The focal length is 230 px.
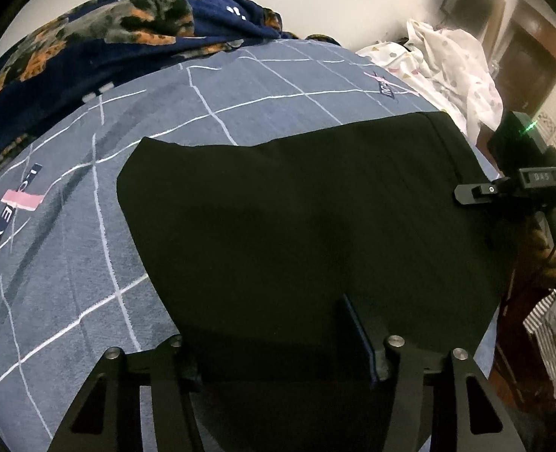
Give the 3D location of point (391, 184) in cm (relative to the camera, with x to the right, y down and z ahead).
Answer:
(7.9, -3.0, 14.6)

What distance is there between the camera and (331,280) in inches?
4.48

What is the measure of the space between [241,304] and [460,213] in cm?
17.7

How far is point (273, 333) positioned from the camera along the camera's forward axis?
0.10m

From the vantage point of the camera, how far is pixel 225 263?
10.9 centimetres

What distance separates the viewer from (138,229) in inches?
4.41

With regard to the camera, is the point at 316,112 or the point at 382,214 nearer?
the point at 382,214

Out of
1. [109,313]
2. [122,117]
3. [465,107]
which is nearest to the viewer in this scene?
[109,313]

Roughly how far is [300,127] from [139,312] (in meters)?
0.21

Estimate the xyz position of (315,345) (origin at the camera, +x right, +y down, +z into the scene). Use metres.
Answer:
(0.017, 0.056, 0.097)

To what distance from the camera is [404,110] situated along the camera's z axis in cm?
30.5

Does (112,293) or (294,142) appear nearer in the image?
(112,293)

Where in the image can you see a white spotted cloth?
(454, 63)

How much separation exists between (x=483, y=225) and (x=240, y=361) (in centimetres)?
20.4

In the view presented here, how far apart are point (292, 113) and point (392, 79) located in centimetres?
36.2

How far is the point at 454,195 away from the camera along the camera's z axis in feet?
0.49

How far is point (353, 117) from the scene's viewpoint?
0.820ft

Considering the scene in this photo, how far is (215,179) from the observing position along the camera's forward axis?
0.409 feet
